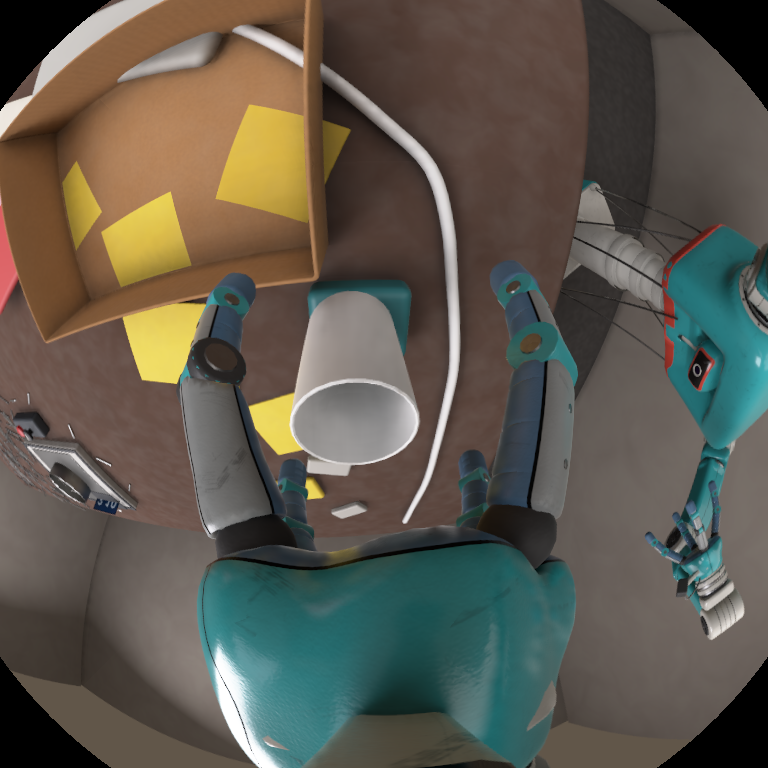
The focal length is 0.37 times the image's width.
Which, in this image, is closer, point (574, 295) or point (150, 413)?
point (150, 413)

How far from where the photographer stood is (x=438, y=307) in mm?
369

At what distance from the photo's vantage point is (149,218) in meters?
0.222

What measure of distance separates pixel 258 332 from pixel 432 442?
389mm

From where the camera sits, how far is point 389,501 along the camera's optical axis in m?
0.722

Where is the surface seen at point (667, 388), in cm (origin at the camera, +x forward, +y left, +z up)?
(93.7, -145.3, -2.3)

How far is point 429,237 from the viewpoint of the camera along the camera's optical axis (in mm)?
305

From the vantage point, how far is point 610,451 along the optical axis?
54.04 inches

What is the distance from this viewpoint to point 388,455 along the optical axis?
24.2cm

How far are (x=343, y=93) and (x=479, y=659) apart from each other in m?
0.349

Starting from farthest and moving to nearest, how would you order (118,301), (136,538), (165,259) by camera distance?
(136,538) → (165,259) → (118,301)

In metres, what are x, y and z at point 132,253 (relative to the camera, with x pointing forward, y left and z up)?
(0.242, 0.333, 0.173)

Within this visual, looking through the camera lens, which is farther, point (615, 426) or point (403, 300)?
point (615, 426)

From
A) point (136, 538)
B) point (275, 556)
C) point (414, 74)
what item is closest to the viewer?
point (275, 556)

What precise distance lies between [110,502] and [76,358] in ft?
2.184

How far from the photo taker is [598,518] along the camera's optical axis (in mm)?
1408

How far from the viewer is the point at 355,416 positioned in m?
0.288

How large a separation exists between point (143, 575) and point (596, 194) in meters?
4.702

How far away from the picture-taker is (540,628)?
25 millimetres

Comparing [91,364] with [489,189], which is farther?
[91,364]

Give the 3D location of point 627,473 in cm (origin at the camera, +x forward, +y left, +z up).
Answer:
(120.6, -146.7, -53.9)

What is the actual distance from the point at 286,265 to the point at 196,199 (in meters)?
0.160

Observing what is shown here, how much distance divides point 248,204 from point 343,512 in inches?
28.01
